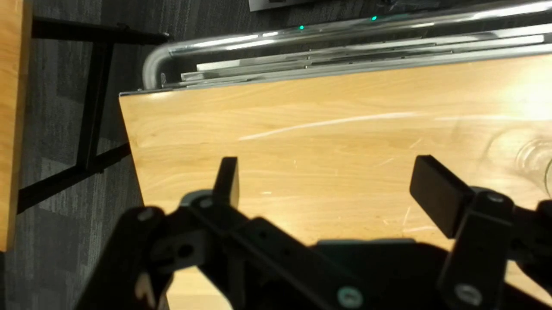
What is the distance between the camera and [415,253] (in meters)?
0.090

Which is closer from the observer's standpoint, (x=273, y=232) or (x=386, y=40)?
(x=273, y=232)

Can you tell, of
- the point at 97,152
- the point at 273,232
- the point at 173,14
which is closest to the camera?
the point at 273,232

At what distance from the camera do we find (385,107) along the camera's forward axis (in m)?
0.395

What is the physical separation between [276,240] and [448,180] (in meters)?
0.086

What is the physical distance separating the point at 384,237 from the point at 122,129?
1272 mm

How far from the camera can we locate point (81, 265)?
67.89 inches

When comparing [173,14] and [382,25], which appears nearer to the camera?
[382,25]

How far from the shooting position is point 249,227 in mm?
91

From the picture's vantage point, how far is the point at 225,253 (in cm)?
9.7

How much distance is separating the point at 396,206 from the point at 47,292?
2.155 metres

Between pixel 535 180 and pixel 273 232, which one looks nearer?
pixel 273 232

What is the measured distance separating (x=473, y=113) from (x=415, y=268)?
36.4 centimetres

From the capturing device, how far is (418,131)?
396 mm

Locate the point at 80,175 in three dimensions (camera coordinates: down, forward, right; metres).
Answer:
(0.064, 1.023, -0.635)

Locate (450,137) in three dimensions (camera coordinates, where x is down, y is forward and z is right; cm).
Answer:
(-2.2, 39.0, 21.4)

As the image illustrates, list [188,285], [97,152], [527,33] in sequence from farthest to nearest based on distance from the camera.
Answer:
[97,152] > [188,285] > [527,33]

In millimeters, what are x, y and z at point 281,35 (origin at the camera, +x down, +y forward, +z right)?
(-154, 402, 6)

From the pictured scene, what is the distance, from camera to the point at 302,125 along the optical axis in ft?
1.368

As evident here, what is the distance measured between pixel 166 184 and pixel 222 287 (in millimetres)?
392

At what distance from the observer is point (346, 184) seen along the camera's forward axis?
42.9 cm

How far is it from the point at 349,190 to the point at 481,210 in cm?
32.6

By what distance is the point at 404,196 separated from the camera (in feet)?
1.372
